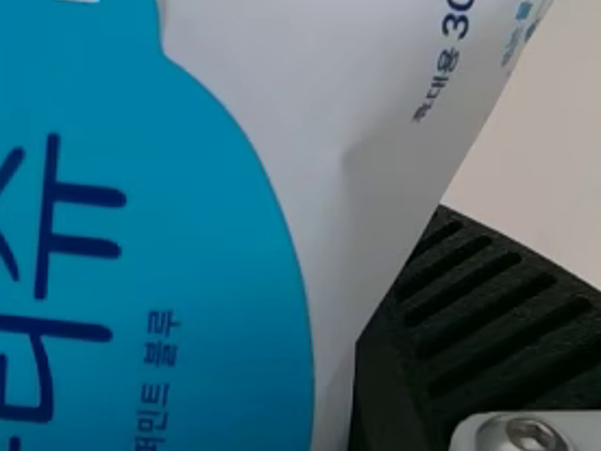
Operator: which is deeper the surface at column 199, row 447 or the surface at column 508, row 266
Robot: surface at column 508, row 266
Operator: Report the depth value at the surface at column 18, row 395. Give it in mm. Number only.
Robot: 69
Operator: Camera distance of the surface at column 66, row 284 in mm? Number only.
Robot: 67
